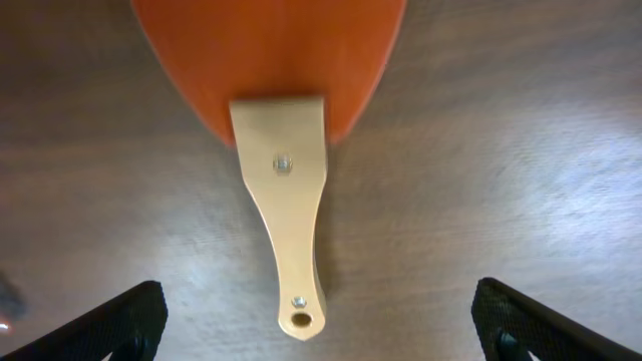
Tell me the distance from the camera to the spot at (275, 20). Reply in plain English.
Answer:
Somewhere near 11.0 centimeters.
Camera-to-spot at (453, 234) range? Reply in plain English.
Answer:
About 16.0 centimeters from the camera.
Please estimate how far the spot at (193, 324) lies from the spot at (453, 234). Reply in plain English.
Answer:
It's about 16.0 centimeters.
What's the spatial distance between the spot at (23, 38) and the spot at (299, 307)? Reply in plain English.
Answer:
Looks like 16.2 centimeters.
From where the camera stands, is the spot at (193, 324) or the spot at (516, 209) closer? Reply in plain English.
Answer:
The spot at (516, 209), it seems.
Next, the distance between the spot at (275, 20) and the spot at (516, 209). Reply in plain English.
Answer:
Roughly 13.4 centimeters in a straight line.
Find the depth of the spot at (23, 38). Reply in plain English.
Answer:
Maybe 12.5 centimeters.
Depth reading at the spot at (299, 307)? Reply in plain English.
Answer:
Close to 16.3 centimeters.
